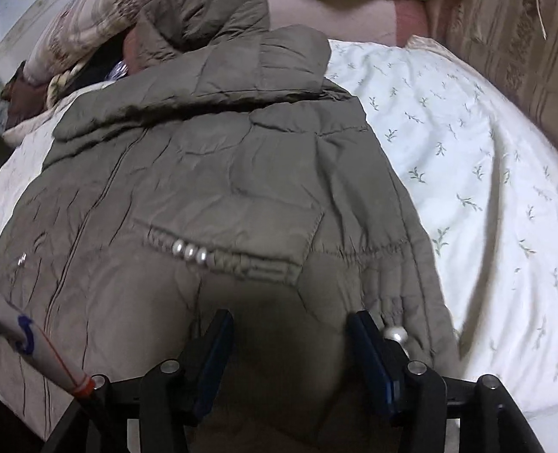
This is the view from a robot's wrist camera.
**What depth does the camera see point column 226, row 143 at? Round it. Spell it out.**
Twenty-two centimetres

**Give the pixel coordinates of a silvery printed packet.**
Not visible

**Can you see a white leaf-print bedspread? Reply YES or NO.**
YES

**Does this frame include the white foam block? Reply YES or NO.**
NO

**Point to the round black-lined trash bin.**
Not in the image

